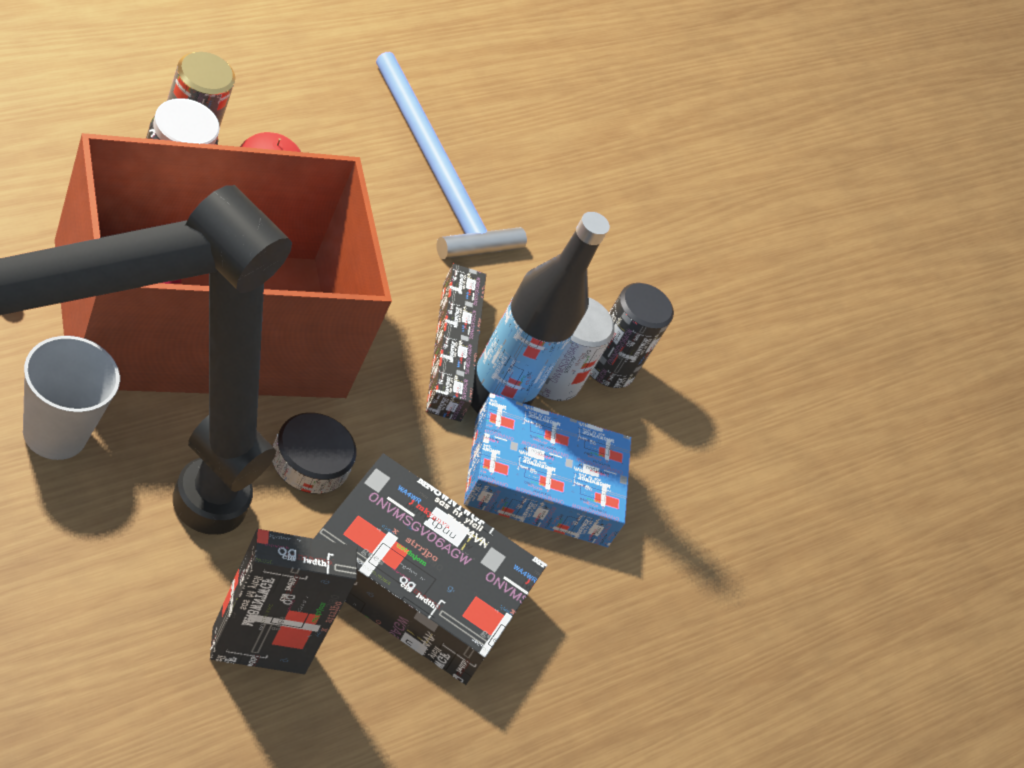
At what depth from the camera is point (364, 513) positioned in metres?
1.946

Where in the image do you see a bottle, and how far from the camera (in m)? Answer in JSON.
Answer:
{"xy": [539, 320], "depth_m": 2.028}

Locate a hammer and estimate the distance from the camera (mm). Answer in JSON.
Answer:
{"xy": [447, 176], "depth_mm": 2338}

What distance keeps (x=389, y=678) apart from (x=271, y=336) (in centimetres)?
37.1

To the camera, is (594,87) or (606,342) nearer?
(606,342)

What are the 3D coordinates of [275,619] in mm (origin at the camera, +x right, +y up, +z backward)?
(-221, -220, -1799)

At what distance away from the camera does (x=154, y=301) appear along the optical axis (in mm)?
1901

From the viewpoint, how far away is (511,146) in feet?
8.024

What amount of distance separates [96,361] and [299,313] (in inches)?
8.21

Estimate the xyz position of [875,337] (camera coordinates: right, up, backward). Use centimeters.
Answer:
(46.5, 5.9, -246.6)

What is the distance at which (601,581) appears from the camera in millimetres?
2075

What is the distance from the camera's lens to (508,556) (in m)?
1.976

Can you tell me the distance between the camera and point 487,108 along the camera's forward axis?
2.474 meters

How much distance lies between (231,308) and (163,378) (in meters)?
0.447

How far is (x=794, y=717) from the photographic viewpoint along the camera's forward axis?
2.055m

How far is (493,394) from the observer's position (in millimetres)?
2116

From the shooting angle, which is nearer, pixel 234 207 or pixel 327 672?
pixel 234 207

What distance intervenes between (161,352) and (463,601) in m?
0.400

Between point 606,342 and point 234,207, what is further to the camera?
point 606,342
